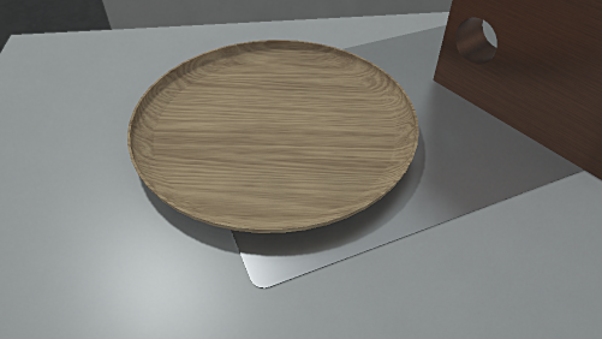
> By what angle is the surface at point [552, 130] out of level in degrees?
90°
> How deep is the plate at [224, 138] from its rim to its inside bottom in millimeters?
11 millimeters
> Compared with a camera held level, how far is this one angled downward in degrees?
46°
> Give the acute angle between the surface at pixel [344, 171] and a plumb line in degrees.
90°
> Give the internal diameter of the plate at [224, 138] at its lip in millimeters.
204 millimeters
